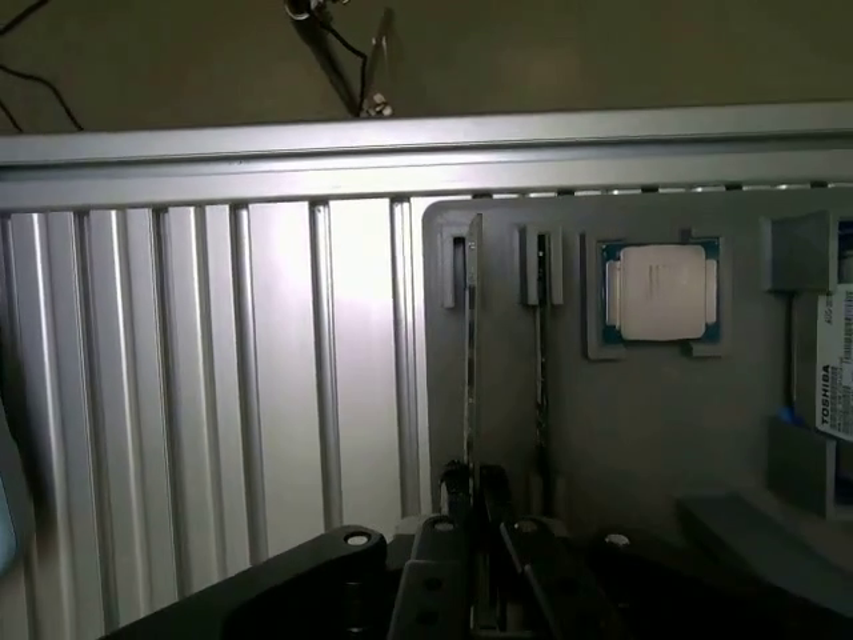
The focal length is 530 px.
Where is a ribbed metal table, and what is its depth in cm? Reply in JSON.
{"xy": [200, 400], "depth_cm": 26.1}
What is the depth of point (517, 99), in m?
1.074
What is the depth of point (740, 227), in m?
0.240
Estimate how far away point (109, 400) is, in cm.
26.2
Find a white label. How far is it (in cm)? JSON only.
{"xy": [832, 387], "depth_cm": 21.1}
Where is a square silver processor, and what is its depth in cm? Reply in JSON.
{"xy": [663, 290], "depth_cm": 22.9}
